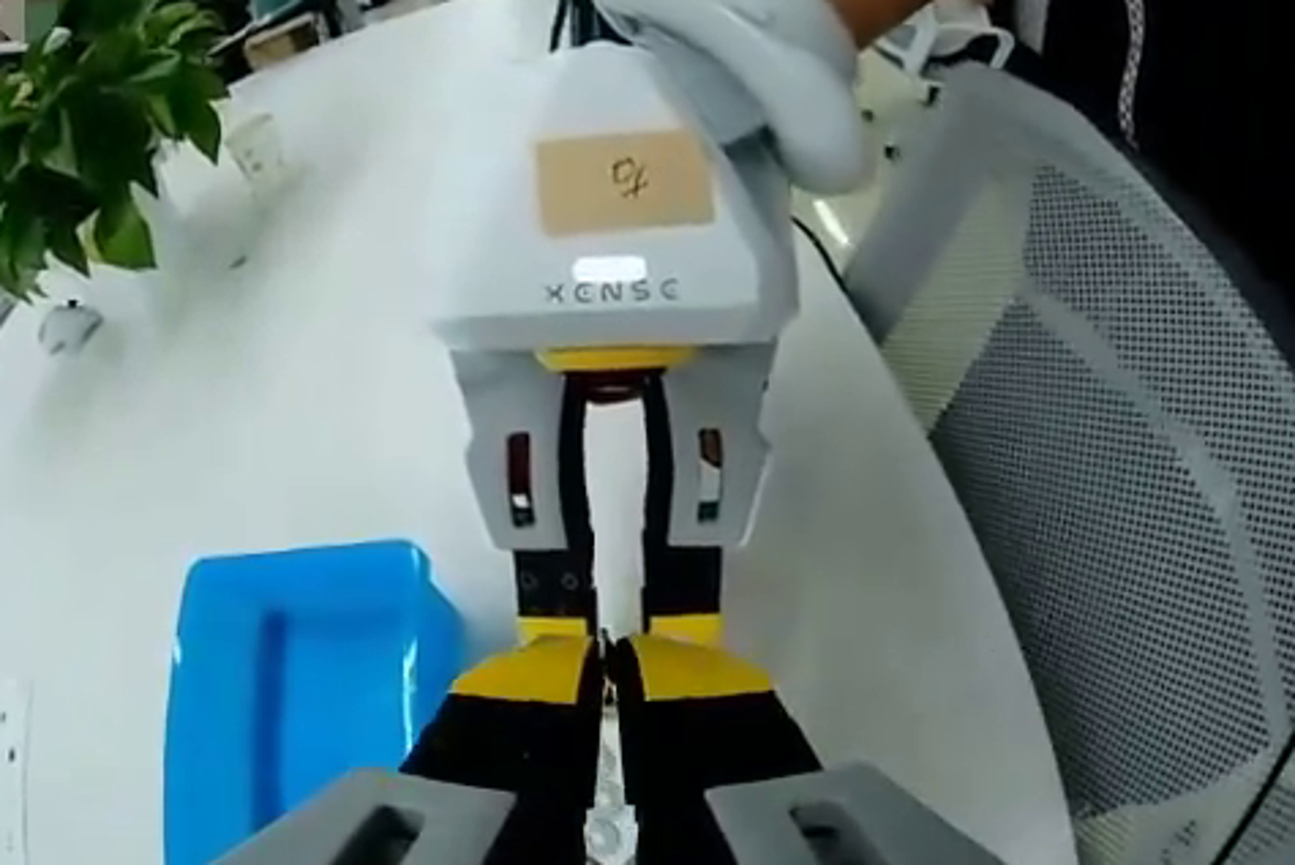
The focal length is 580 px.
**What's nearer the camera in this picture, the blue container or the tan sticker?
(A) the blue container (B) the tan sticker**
B

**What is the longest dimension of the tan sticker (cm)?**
2.5 cm

